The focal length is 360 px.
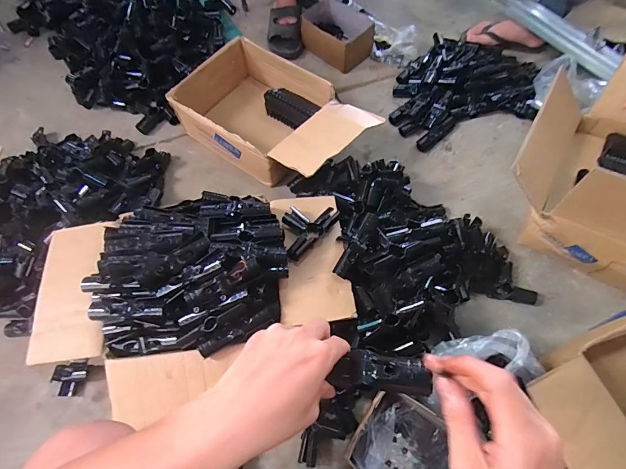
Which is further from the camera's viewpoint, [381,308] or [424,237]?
[424,237]

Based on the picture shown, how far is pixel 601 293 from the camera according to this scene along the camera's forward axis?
77.7 centimetres

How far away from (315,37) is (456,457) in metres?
1.100

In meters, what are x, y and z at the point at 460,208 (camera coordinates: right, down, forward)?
(0.356, -0.063, 0.874)

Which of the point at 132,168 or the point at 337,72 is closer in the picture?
the point at 132,168

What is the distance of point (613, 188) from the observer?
613mm

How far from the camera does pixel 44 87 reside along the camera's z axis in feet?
3.400

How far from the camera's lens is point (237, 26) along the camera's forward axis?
119.5cm

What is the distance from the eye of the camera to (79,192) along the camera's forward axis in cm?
84.4

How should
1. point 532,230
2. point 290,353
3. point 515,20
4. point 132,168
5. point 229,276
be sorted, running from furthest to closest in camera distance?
point 515,20 > point 132,168 > point 532,230 > point 229,276 > point 290,353

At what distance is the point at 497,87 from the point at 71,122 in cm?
121.0

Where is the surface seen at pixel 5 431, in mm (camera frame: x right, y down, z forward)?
(-592, 380, 696)

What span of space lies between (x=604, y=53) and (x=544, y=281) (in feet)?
1.946

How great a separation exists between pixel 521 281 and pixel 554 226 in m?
0.139

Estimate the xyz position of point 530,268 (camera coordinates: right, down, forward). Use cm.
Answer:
(48.7, 7.6, 80.9)

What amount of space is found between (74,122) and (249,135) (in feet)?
1.731

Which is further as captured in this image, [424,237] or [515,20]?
[515,20]

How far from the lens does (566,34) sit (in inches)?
36.18

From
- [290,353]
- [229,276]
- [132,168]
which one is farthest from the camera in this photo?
[132,168]

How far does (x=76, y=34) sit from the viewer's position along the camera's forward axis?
1.146 meters

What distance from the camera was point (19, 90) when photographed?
3.327 feet

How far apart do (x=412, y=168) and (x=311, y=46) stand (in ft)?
1.676

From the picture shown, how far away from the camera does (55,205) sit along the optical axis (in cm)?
78.7
